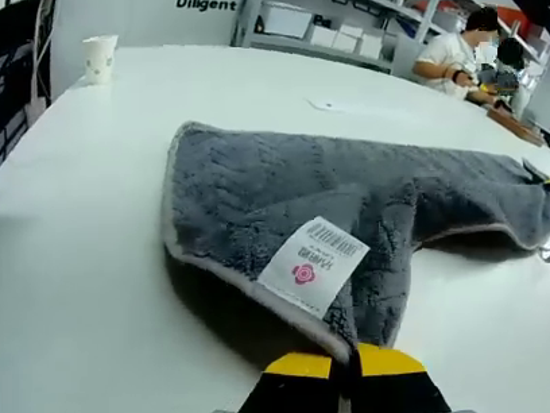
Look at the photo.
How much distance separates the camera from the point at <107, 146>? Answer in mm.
260
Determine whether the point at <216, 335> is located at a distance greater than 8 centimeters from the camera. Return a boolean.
True
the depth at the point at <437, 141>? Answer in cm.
45.9
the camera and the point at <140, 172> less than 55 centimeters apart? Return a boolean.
True
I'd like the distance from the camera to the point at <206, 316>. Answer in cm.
14.1
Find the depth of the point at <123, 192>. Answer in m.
0.209
